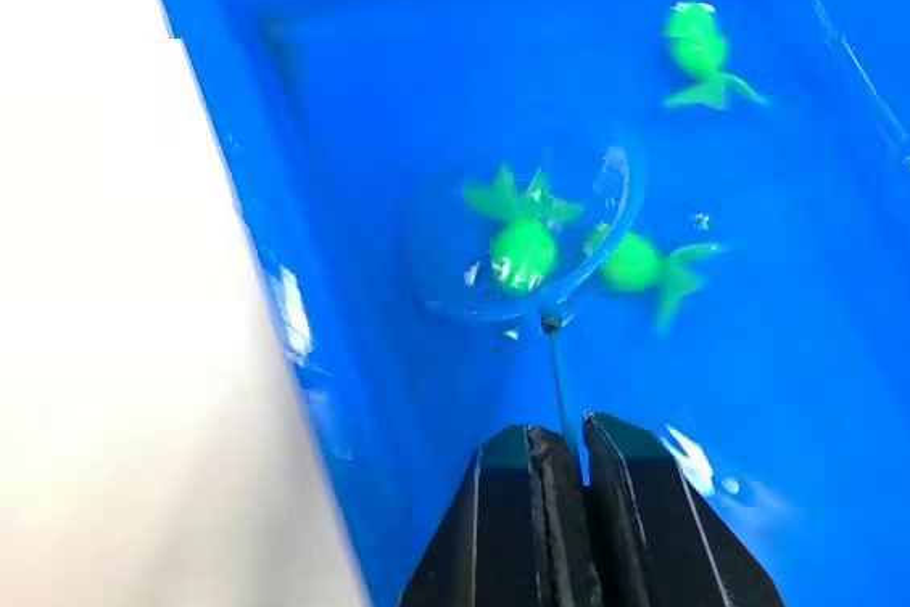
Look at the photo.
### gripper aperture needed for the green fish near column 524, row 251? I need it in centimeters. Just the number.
2

